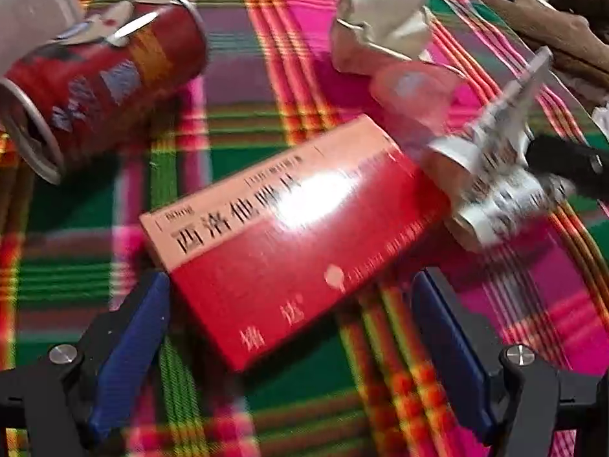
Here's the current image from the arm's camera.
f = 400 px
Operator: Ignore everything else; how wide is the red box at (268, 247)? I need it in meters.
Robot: Roughly 0.055 meters
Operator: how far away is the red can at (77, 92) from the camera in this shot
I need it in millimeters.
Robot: Roughly 120 millimeters
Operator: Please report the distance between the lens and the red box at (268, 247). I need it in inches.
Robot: Roughly 4.9 inches
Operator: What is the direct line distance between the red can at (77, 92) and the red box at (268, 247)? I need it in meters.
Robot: Roughly 0.083 meters
